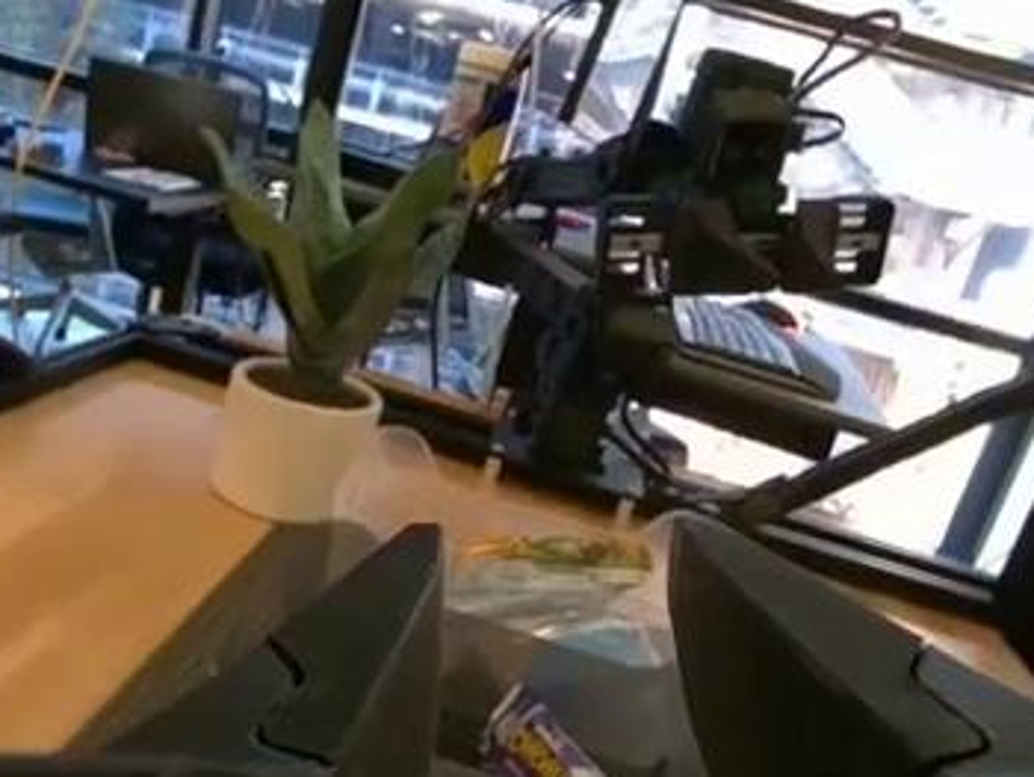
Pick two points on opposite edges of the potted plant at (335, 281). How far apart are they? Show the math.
True size ≈ 23.1 cm
Endpoints: (331, 119), (340, 476)
Size in pixels = √((340 − 331)² + (476 − 119)²) = 357 px
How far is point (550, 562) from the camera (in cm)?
49.7
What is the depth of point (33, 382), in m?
0.652
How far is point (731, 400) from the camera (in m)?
1.048
